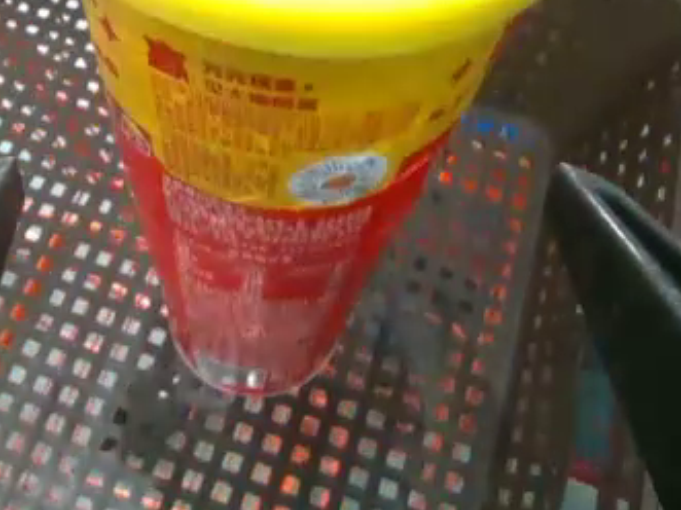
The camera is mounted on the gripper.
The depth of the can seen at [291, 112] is 8 centimetres.
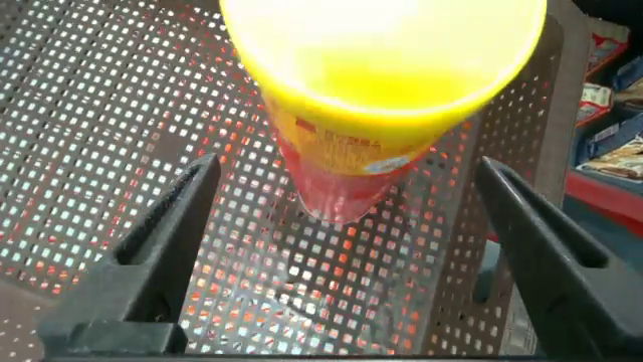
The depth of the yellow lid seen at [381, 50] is 6 centimetres.
